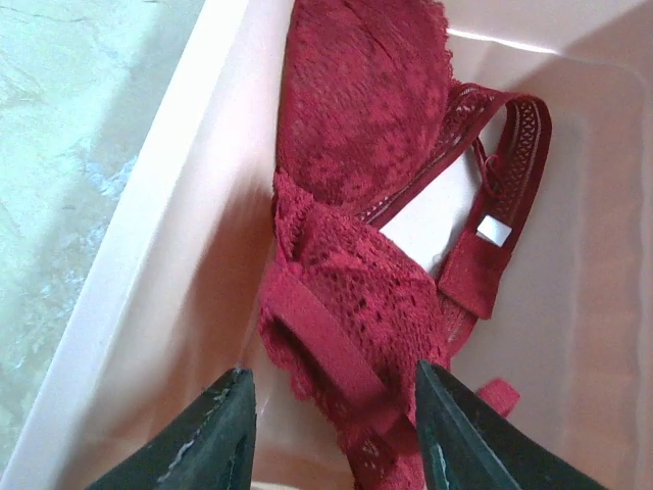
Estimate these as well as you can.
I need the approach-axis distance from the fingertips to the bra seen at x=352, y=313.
Roughly 0.039 meters.
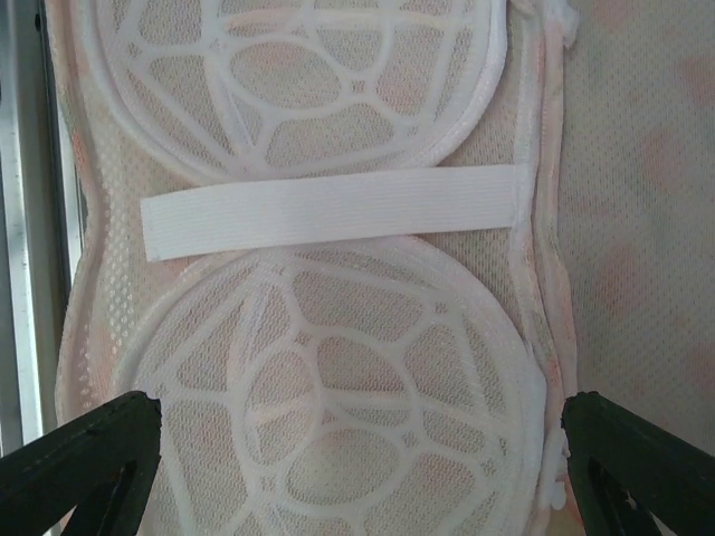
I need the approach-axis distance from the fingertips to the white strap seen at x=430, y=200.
Roughly 0.099 meters.
